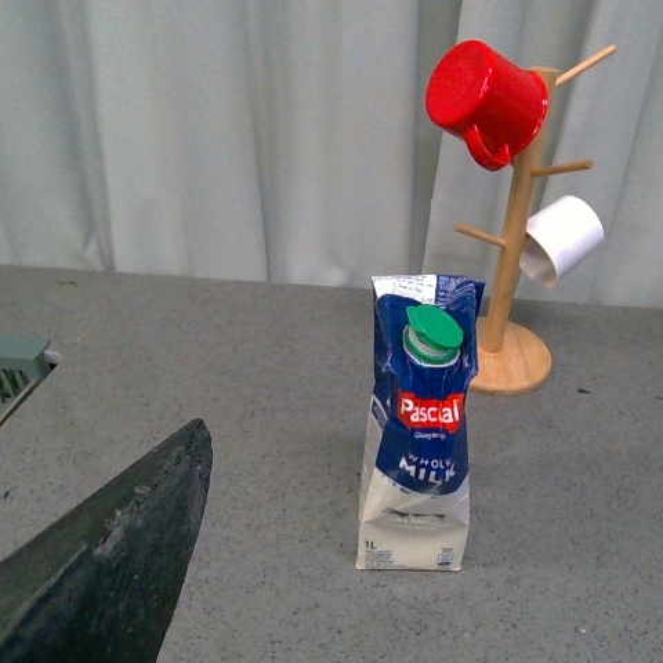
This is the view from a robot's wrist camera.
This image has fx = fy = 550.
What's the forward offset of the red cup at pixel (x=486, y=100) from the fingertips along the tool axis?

34cm

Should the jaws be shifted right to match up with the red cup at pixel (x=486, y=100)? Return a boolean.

True

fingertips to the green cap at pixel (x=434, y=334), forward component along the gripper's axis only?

17cm

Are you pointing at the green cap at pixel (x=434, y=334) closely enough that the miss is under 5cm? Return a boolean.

False

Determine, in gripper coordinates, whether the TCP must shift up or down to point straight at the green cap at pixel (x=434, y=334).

Down

